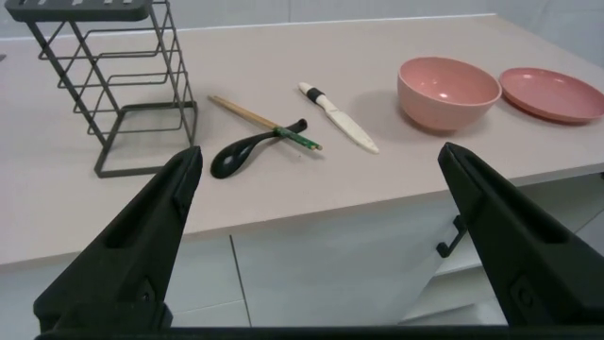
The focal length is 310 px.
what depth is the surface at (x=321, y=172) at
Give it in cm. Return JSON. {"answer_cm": 40.5}
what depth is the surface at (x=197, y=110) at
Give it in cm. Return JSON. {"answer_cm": 49.9}
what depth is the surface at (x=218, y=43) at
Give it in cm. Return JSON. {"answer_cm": 69.3}
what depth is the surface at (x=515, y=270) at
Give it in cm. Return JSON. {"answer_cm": 8.4}
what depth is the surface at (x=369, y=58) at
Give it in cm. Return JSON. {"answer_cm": 66.6}
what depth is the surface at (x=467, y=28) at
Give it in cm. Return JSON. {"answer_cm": 82.6}
